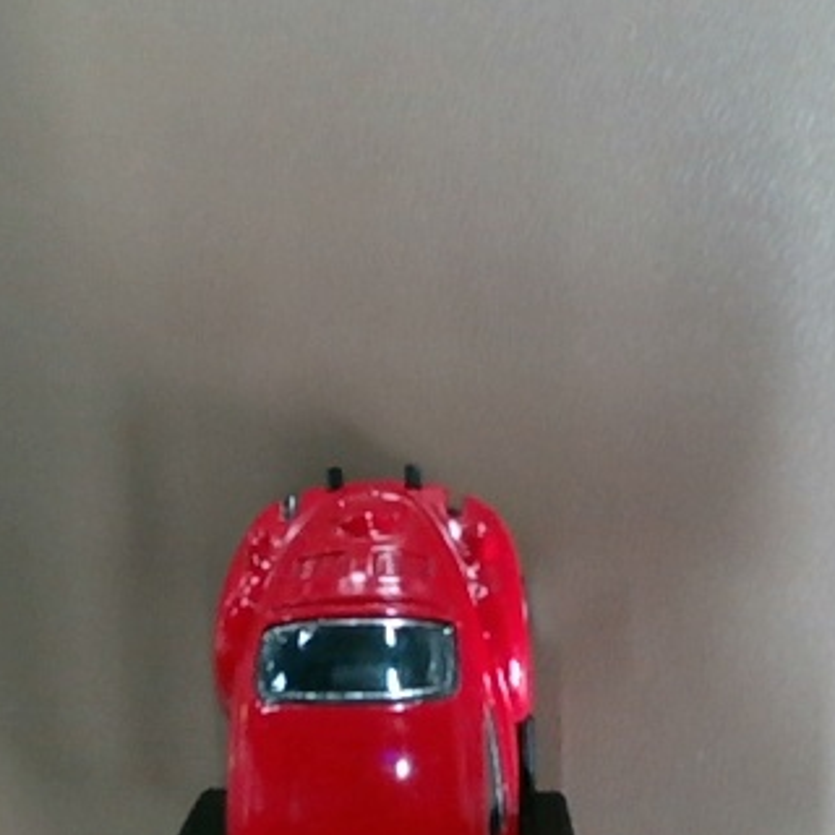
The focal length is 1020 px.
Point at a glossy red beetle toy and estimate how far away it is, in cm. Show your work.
Position in the image: (374, 666)
Edge pixels: (230, 772), (525, 772)
Size in pixels = 525 - 230 = 295 px
Real size ≈ 3.9 cm
Depth = focal length × real size / size in pixels = 1020 × 3.9 / 295 = 13.5 cm
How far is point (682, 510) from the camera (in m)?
0.15
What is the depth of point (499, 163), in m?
0.15
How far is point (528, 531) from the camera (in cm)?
15.6
